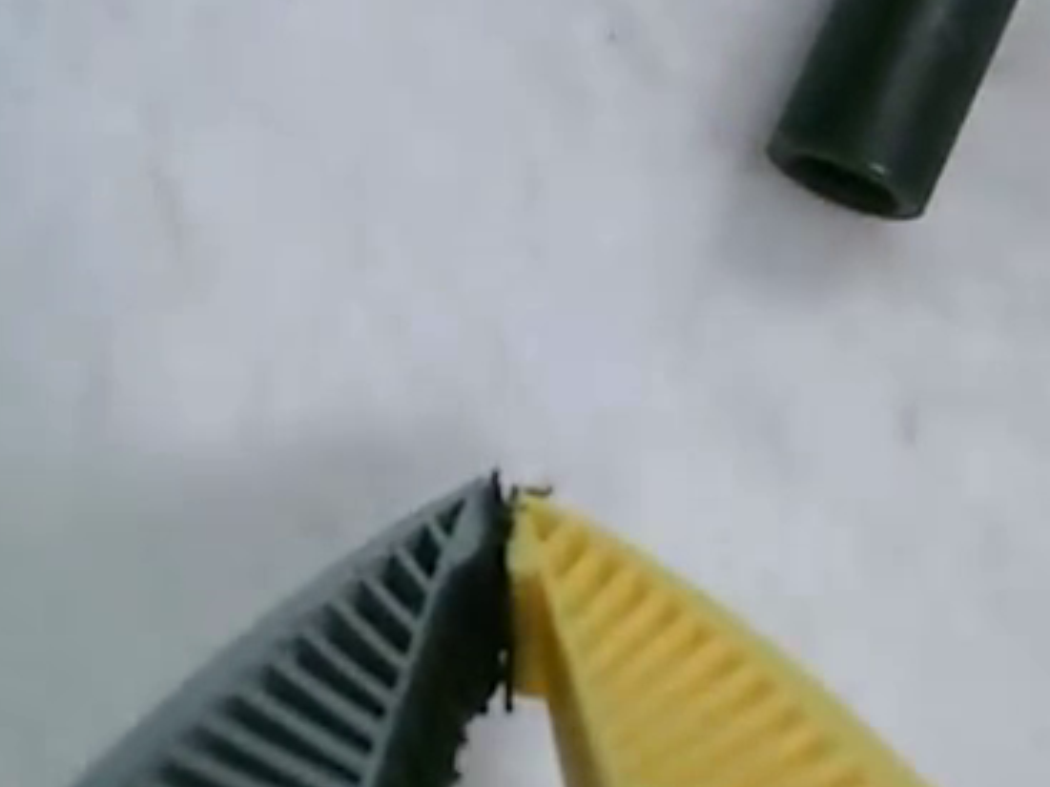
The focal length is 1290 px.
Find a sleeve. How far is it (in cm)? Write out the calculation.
Location: (911, 38)
Edge pixels: (833, 0), (987, 68)
Size in the image = √((987 − 833)² + (68 − 0)²) = 168 px
Actual size ≈ 1.7 cm
Depth = focal length × actual size ÷ size in the image = 1290 × 1.7 ÷ 168 = 13.1 cm
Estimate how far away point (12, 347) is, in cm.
14.6
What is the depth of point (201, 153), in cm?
14.8
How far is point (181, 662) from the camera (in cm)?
14.0
